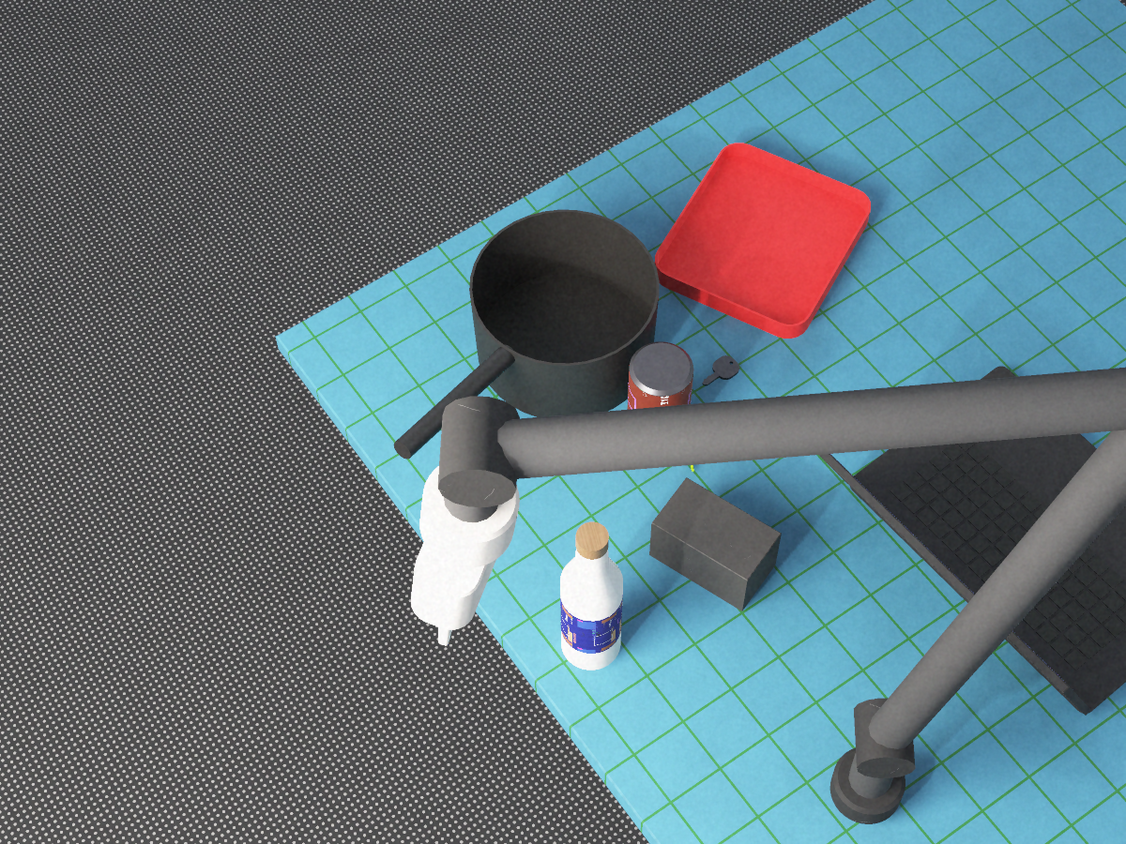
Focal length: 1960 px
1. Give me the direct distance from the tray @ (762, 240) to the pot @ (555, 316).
0.26 metres
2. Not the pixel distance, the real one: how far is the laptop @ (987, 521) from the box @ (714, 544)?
0.30 metres
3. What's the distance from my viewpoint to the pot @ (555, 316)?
2.17 metres
